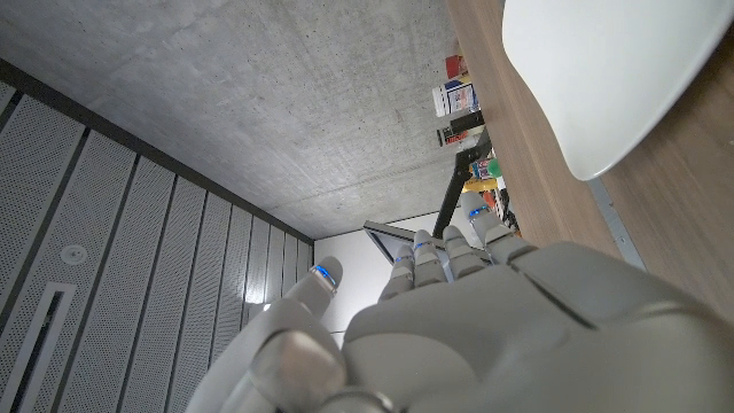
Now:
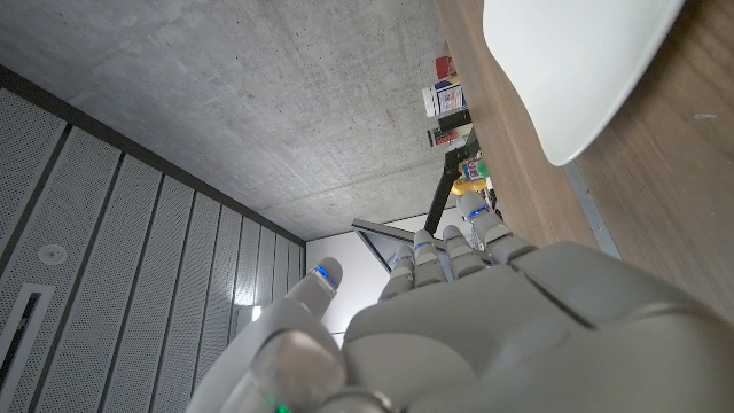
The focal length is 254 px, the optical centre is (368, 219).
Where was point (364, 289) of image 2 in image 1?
[370, 288]
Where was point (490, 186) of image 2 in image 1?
[501, 186]
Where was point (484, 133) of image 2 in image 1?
[498, 136]
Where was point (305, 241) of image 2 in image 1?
[313, 240]
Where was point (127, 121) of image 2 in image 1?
[142, 124]
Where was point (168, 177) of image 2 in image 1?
[180, 178]
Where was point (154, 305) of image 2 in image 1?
[169, 303]
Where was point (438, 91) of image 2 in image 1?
[448, 91]
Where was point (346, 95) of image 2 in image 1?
[356, 96]
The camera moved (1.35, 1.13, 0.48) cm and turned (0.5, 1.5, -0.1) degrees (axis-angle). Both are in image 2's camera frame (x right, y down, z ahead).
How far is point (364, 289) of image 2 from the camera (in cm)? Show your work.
In image 1: (370, 288)
Lens distortion: small
Without the rotation = (370, 288) rotated by (-0.5, -1.5, 0.1) degrees = (363, 290)
Disparity in x = 363 − 364 = -1 px, too small to triangulate
Estimated depth ≈ 237.0 cm
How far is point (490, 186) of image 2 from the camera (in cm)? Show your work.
In image 1: (501, 186)
Lens distortion: small
Without the rotation = (501, 186) rotated by (-0.5, -1.5, 0.1) degrees = (493, 189)
Disparity in x = 493 − 490 = 3 px, too small to triangulate
Estimated depth ≈ 113.1 cm
